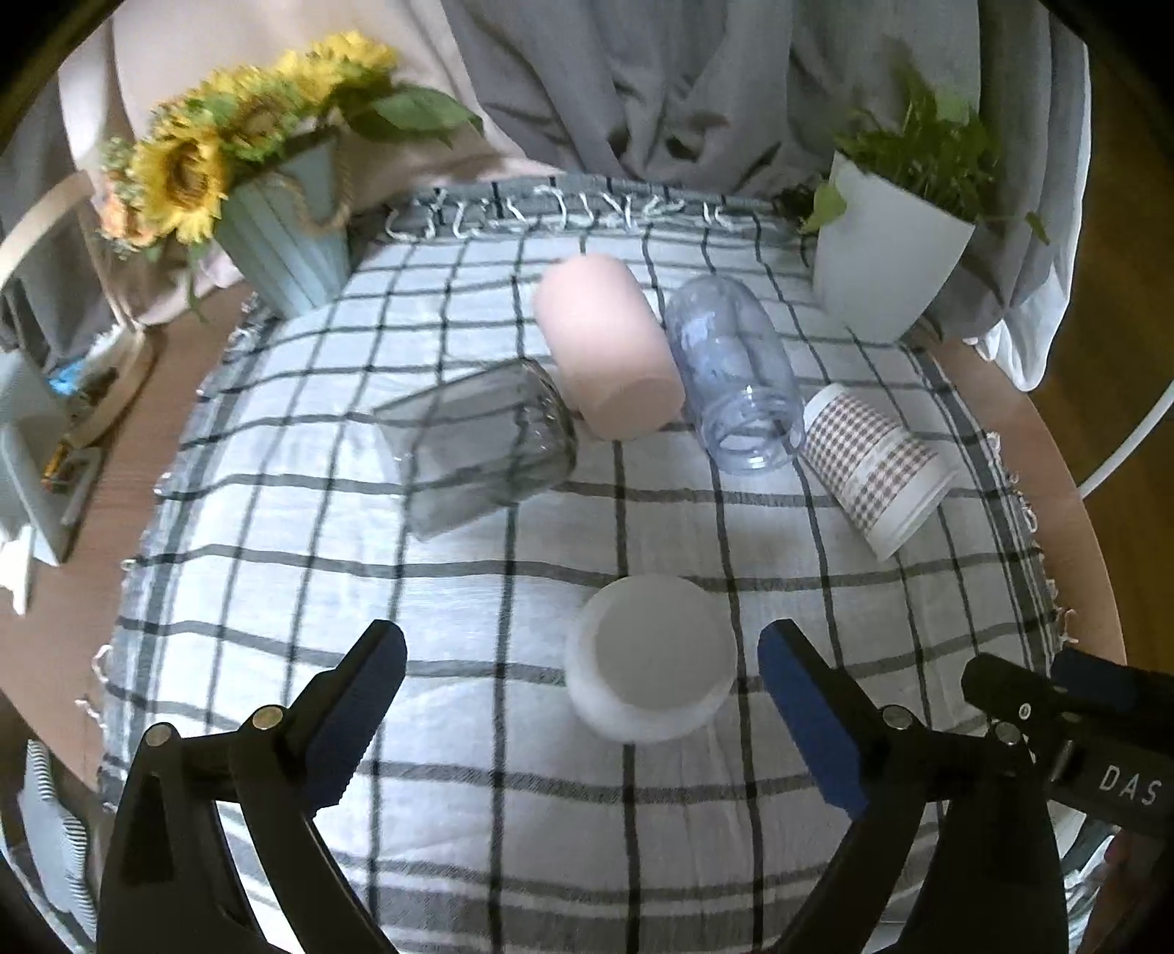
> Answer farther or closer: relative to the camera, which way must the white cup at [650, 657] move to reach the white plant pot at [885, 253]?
farther
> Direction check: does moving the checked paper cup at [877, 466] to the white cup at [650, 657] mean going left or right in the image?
left
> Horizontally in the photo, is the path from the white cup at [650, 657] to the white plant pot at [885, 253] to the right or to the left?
right
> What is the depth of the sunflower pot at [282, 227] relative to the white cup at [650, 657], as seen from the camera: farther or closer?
farther
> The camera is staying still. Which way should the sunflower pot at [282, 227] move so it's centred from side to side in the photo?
right
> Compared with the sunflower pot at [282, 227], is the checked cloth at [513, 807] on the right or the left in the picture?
right
